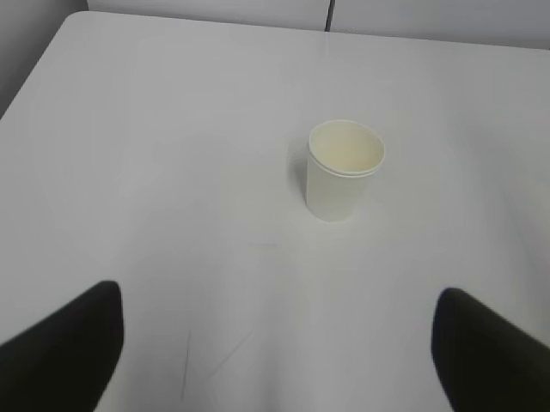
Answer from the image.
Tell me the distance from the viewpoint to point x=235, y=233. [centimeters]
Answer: ~41.2cm
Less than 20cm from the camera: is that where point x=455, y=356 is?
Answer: yes
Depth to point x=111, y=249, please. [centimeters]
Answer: ~38.9cm
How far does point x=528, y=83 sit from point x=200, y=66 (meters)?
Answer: ~0.475m
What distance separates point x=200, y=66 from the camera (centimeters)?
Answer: ~58.7cm
